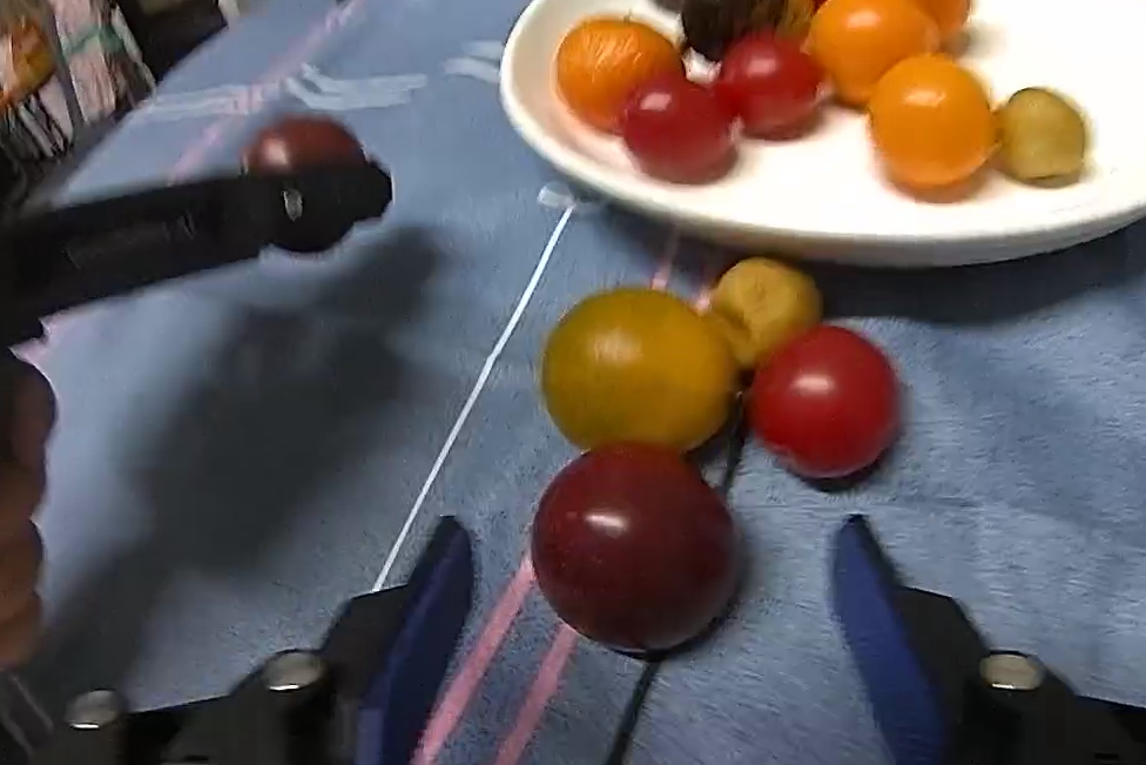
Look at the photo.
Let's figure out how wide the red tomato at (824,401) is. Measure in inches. 1.1 inches.
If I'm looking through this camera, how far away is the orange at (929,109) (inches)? 6.5 inches.
